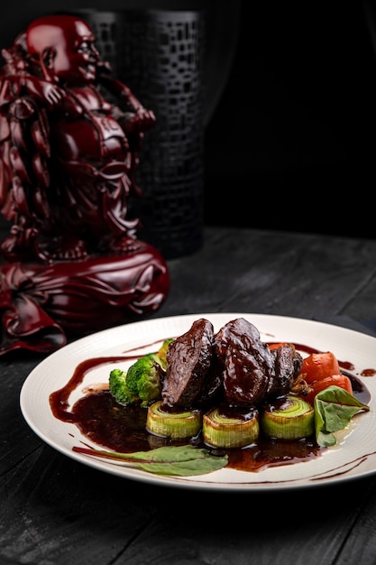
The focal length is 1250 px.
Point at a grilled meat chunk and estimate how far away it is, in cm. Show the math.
Pixel: (189, 367)
Edge pixels: (178, 409), (202, 318)
Apparent span = sqrt((202 - 178)^2 + (409 - 318)^2) = 94 px
True span: about 6.3 cm
Depth = focal length * true span / apparent span = 1250 * 6.3 / 94 = 83.8 cm
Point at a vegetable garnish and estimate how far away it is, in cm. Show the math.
Pixel: (167, 459)
Edge pixels: (73, 450), (226, 463)
Apparent span = sqrt((226 - 73)^2 + (463 - 450)^2) = 154 px
True span: about 9.8 cm
Depth = focal length * true span / apparent span = 1250 * 9.8 / 154 = 79.5 cm
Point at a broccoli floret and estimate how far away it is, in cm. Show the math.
Pixel: (146, 378)
Edge pixels: (142, 405), (150, 353)
Apparent span = sqrt((150 - 142)^2 + (405 - 353)^2) = 53 px
True span: about 3.7 cm
Depth = focal length * true span / apparent span = 1250 * 3.7 / 53 = 87.3 cm
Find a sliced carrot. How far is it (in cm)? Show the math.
Pixel: (326, 384)
Edge pixels: (301, 395), (349, 379)
Apparent span = sqrt((349 - 301)^2 + (395 - 379)^2) = 51 px
True span: about 3.5 cm
Depth = focal length * true span / apparent span = 1250 * 3.5 / 51 = 85.8 cm
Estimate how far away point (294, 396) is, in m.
0.861
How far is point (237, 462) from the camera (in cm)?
79.9
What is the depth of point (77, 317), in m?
1.074
